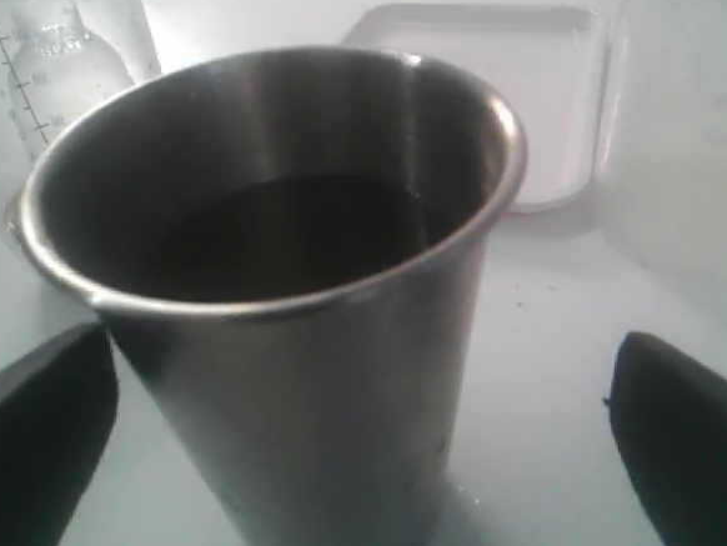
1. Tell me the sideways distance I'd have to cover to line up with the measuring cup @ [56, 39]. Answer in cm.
10 cm left
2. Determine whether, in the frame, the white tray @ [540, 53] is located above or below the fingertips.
above
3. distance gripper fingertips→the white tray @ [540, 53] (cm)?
about 37 cm
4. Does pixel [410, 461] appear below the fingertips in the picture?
yes
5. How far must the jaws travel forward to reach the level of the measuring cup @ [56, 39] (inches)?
about 5 in
